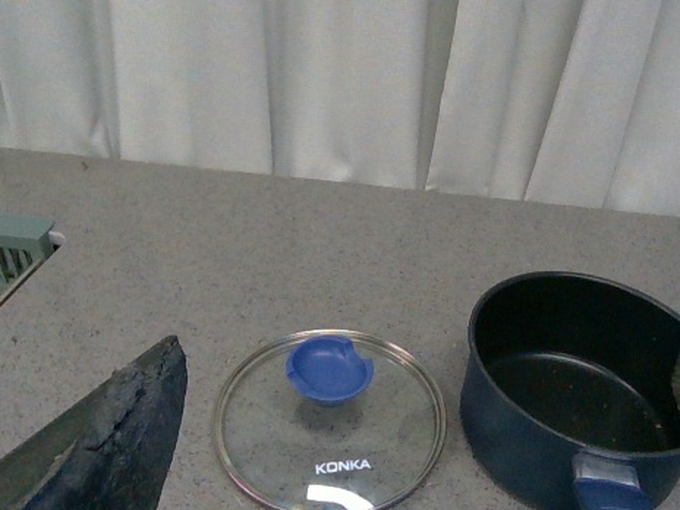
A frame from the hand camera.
Compare the depth of the pot at pixel <528, 425> and the lid at pixel <327, 425>. Which is farther?
The lid
What's the depth of the surface at <523, 93> in this frame?
65.4 centimetres
Tell which is farther away: the surface at <299, 488> or the surface at <216, 101>.
The surface at <216, 101>
Looking at this photo, what's the depth of the surface at <235, 370>?
45.6 centimetres
What's the camera depth reading for the surface at <139, 233>?
63.0 centimetres
